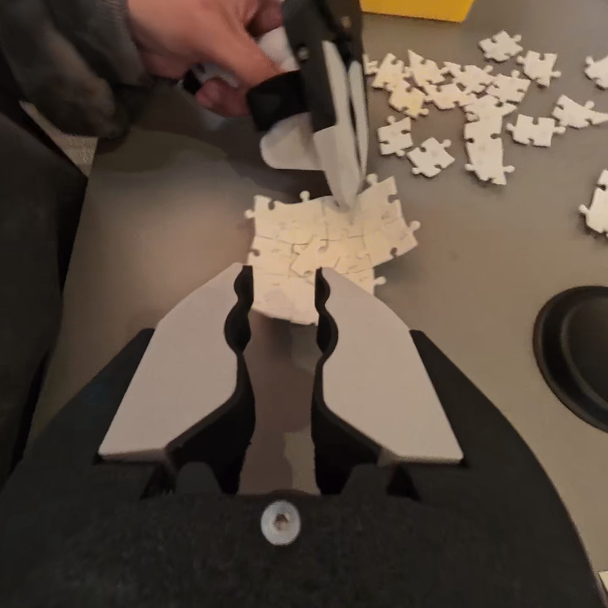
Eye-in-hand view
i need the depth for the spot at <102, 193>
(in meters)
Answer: 0.247 meters
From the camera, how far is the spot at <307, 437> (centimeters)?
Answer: 19.4 centimeters
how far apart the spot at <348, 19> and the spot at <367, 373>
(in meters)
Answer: 0.211 meters
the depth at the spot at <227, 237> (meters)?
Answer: 0.236 meters
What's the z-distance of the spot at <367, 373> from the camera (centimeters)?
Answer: 8.1 centimeters
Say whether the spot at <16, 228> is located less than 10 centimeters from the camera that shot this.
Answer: no
